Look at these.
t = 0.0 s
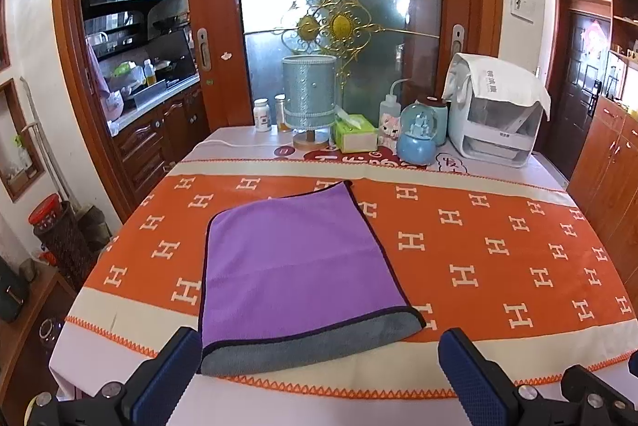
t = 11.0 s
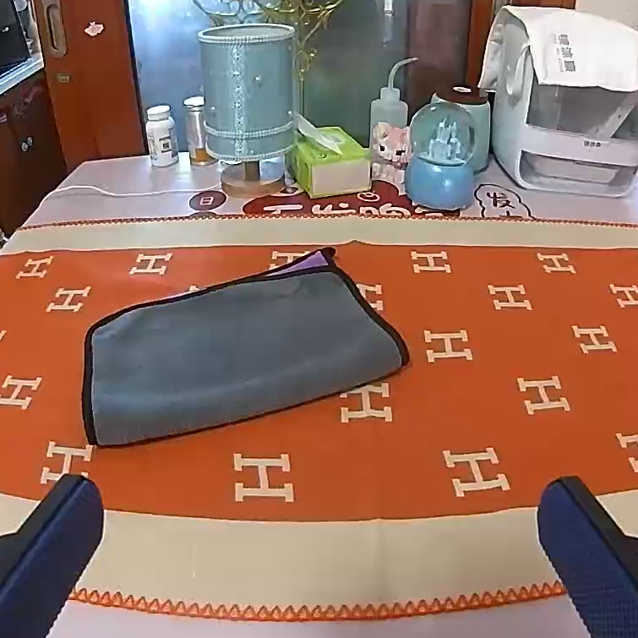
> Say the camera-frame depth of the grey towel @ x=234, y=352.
It's about 49.1 cm away.
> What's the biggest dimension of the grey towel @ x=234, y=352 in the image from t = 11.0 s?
My estimate is 29.5 cm.
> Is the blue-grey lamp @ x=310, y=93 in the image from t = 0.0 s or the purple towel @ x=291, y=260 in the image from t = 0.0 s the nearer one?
It looks like the purple towel is nearer.
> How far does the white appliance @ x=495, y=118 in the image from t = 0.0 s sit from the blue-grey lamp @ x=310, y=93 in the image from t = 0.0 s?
Straight line: 50.0 cm.
